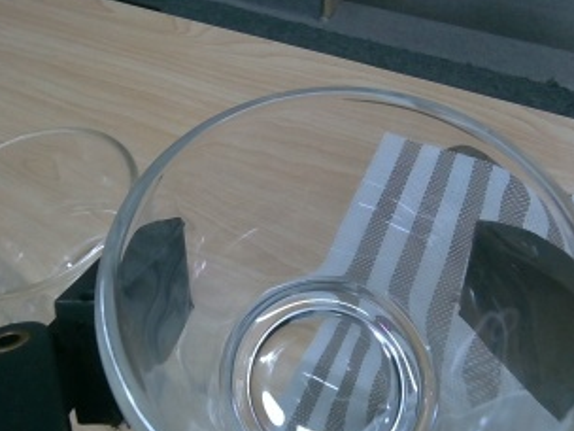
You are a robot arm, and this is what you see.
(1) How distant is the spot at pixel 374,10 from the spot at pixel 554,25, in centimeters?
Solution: 60 centimeters.
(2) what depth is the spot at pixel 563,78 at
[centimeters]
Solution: 121 centimeters.
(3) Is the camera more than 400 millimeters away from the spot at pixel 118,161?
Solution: Nope.
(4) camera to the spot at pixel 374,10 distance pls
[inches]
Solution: 57 inches.
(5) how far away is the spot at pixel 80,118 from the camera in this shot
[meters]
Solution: 0.29 meters.
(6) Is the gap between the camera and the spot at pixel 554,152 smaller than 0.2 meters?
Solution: Nope.
